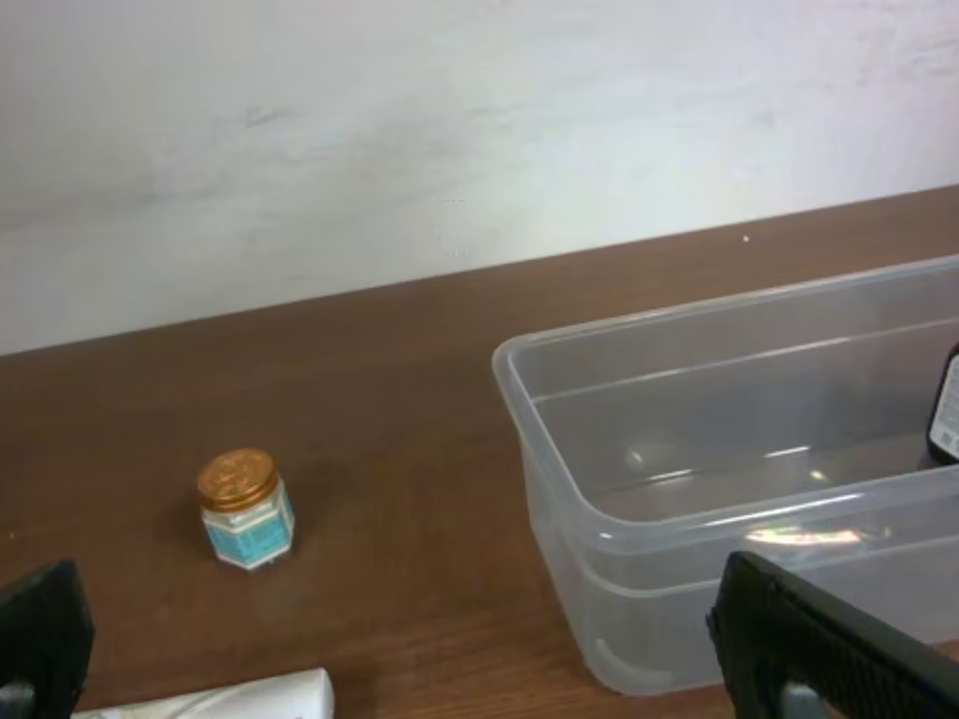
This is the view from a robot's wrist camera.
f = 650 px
- The distance from the gripper fingertips to the container at (718, 416) is what? [cm] Reply in plain English.
- The fingertips are 28.7 centimeters from the container at (718, 416).
- Tell me if the jar at (248, 518) is further right than the fingers.
- No.
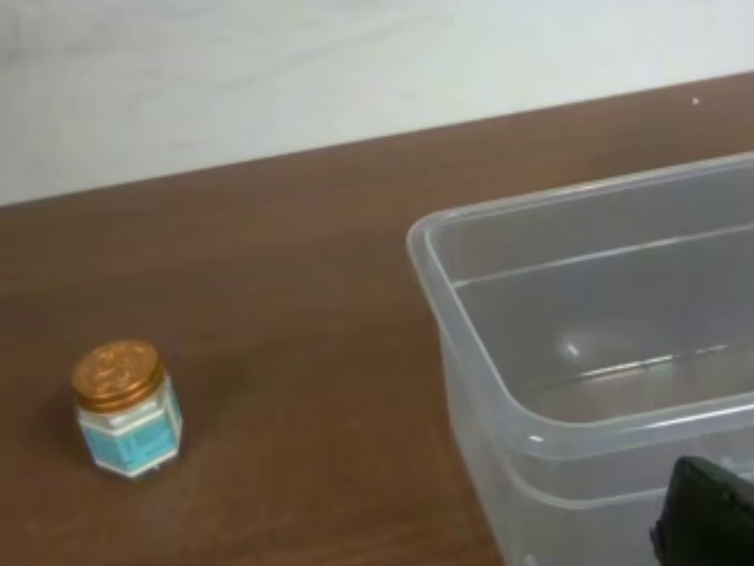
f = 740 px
- The distance from the gripper fingertips to the container at (714, 310) is what? [cm] Reply in plain English.
- The fingertips are 30.6 centimeters from the container at (714, 310).
- Tell me if the jar at (130, 419) is further right than the fingers.
- No.
